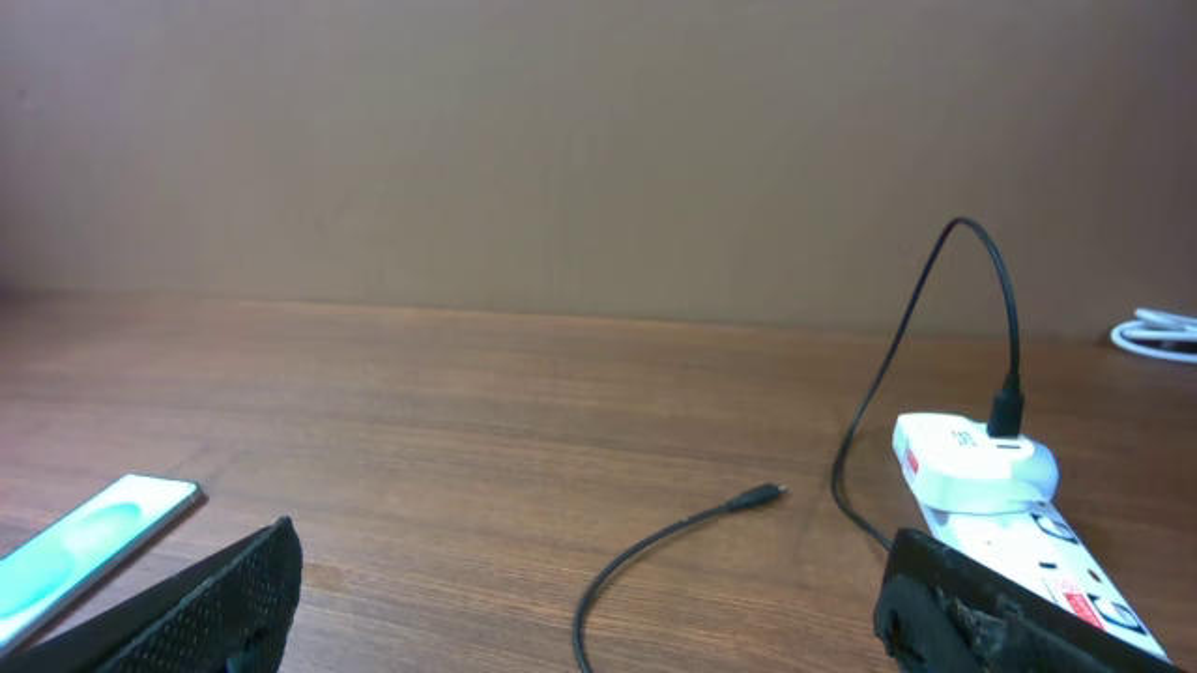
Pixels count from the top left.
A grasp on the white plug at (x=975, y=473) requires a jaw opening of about 4.9 centimetres.
